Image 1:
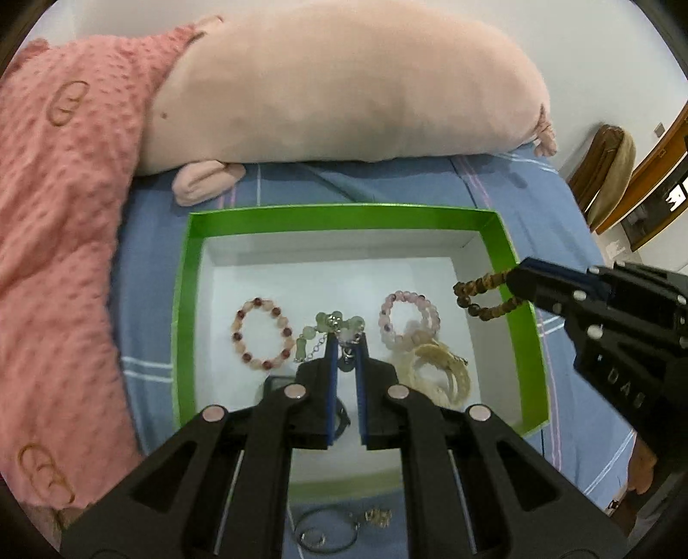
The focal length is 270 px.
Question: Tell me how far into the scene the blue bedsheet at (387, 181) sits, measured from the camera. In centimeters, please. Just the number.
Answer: 31.0

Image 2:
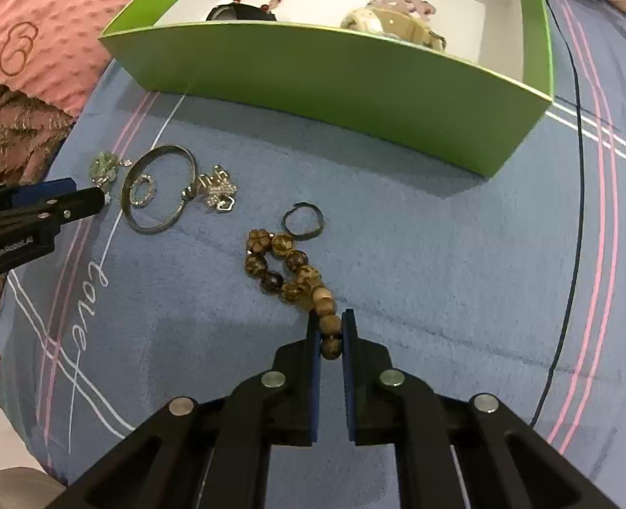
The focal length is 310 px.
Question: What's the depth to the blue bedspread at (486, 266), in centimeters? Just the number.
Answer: 13.7

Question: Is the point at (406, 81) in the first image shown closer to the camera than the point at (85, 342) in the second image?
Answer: no

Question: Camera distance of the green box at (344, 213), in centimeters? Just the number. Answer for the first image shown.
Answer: 20.4

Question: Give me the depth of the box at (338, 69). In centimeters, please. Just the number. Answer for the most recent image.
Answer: 11.5

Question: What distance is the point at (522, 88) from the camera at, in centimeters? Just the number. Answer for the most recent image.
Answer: 7.7

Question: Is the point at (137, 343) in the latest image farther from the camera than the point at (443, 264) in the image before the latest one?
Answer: no

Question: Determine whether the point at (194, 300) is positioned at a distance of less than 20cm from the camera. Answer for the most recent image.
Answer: yes

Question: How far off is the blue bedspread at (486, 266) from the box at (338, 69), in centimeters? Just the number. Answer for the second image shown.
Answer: 12.0

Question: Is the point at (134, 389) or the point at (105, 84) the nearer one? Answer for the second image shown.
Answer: point at (134, 389)

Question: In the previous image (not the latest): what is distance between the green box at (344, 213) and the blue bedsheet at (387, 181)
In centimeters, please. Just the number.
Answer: 13.7

